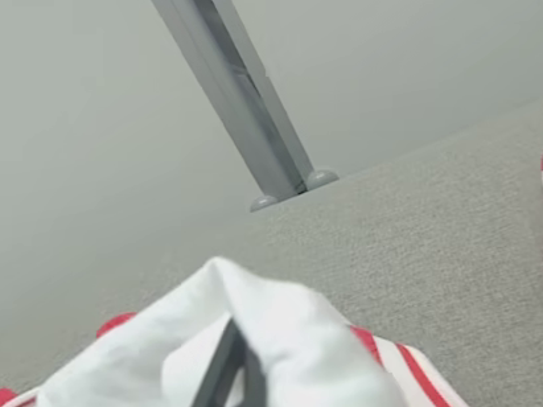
- estimated 3D distance, the spot at pixel (300, 176) to the spot at pixel (73, 213): 28.5 centimeters.
- estimated 3D distance, the spot at pixel (398, 131) to the spot at pixel (527, 9): 17.3 centimeters.
- estimated 3D distance, the spot at pixel (58, 146) to the spot at pixel (264, 144): 23.9 centimeters.
- camera depth of the spot at pixel (398, 131): 73.4 centimeters.
- the spot at pixel (58, 146) depth estimate: 76.3 centimeters.
